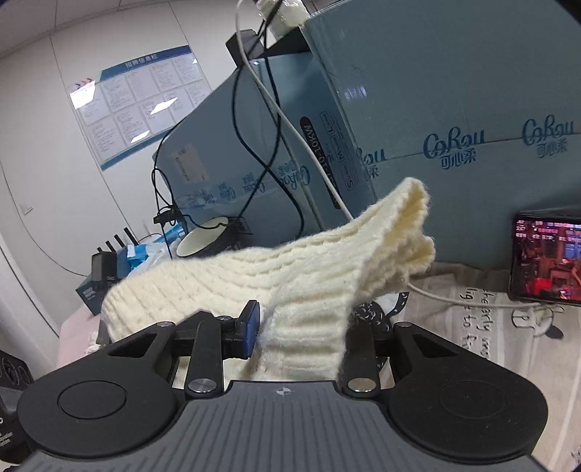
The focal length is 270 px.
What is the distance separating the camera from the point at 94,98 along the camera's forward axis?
4.866 ft

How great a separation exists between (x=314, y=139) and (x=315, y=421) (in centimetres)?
27.9

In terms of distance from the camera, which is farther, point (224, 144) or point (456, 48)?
point (224, 144)

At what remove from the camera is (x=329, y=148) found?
29.5 centimetres

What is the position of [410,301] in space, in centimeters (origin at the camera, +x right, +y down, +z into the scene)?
(11.5, 5.6, 22.0)

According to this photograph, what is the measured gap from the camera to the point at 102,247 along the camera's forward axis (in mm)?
1625

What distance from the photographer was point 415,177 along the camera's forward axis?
0.656 feet

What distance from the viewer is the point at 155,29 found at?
1.684 m

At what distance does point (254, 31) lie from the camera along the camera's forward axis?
34.2cm

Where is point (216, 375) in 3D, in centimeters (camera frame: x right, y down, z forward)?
(-1.7, 3.4, 6.1)

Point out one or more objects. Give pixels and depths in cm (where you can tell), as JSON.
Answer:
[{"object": "phone", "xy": [544, 254]}, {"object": "printed grey cloth", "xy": [472, 327], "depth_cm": 16.2}]

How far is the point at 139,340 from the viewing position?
72mm

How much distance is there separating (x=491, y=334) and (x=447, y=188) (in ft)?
0.400

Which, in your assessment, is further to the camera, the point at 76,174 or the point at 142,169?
the point at 142,169

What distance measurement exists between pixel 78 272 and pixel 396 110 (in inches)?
80.79

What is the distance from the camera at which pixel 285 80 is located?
25.0cm

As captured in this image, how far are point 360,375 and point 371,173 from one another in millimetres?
193

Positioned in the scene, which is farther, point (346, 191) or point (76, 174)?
point (76, 174)
